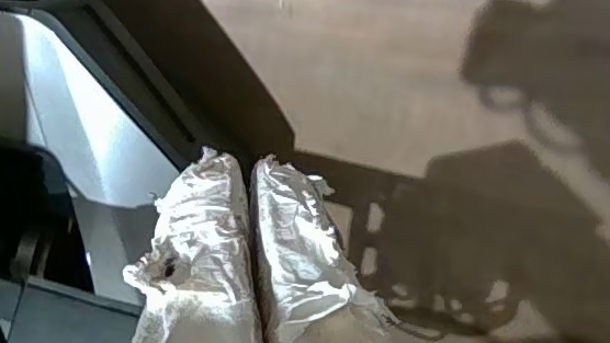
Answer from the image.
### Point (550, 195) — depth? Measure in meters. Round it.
About 0.72 meters

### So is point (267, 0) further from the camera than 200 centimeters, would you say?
No

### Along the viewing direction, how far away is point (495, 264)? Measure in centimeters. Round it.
About 76 centimeters

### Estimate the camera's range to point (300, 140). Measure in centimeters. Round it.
About 74 centimeters

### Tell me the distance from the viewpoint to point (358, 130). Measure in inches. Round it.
About 28 inches

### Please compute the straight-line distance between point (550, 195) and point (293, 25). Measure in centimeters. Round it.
About 29 centimeters

